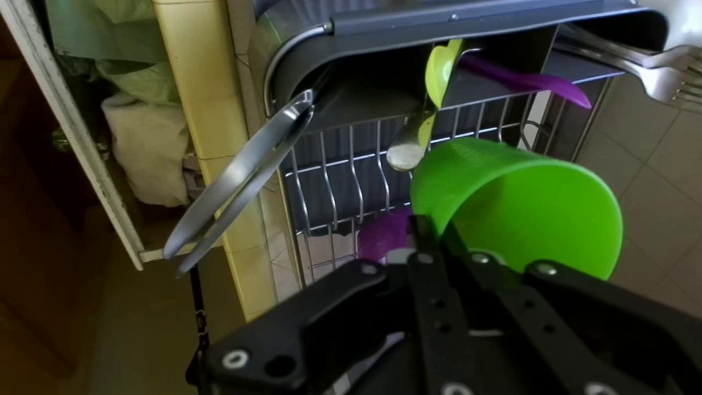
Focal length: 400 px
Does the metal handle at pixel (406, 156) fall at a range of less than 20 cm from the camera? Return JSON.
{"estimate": false}
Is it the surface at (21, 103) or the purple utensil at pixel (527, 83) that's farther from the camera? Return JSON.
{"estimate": "surface at (21, 103)"}
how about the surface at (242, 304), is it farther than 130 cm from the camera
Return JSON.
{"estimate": false}
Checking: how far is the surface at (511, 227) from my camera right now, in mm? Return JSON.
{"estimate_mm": 209}
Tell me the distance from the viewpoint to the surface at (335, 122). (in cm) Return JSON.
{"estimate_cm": 27.1}
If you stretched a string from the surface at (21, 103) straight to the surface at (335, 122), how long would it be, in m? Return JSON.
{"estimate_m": 1.147}
